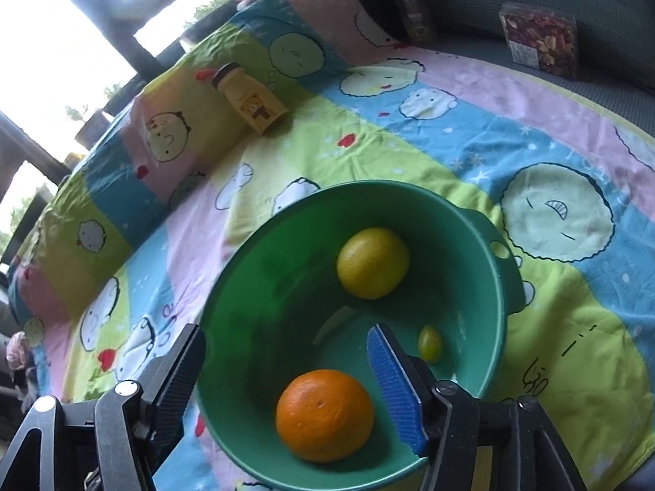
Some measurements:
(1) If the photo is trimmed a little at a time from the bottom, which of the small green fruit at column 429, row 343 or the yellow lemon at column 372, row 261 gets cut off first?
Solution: The small green fruit.
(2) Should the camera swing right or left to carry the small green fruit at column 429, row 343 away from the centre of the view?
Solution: Left.
